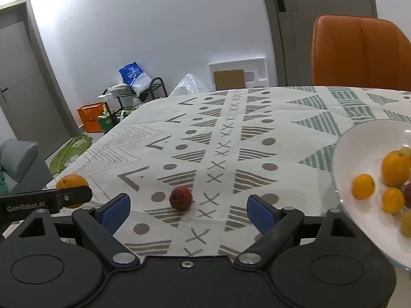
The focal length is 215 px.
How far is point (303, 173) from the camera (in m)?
0.211
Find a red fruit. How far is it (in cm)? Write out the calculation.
Position in the image: (180, 197)
Endpoints: (177, 186), (184, 211)
Apparent size = sqrt((184 - 177)^2 + (211 - 186)^2) = 26 px
Actual size: about 2.7 cm
Depth = focal length * actual size / apparent size = 215 * 2.7 / 26 = 22.3 cm
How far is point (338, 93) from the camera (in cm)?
34.1
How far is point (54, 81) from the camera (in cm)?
217.3
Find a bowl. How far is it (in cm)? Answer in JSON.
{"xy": [353, 142], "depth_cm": 18.3}
